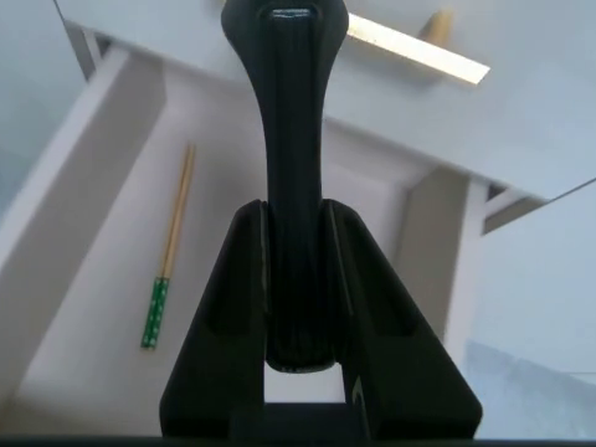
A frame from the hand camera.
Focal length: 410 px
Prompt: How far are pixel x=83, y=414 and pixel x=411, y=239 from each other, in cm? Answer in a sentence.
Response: Pixel x=83, y=414 and pixel x=411, y=239 sit about 37.3 centimetres from each other.

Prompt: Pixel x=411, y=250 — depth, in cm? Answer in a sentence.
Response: From the lens, pixel x=411, y=250 is about 44.0 centimetres away.

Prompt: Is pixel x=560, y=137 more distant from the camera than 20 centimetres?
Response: yes

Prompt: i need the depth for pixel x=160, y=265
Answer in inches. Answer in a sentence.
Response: The range from the camera to pixel x=160, y=265 is 16.7 inches.

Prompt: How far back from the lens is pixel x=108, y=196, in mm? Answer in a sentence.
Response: The distance between the lens and pixel x=108, y=196 is 411 millimetres.

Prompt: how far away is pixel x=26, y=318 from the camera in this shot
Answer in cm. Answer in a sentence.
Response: Relative to the camera, pixel x=26, y=318 sits at a depth of 32.7 centimetres.

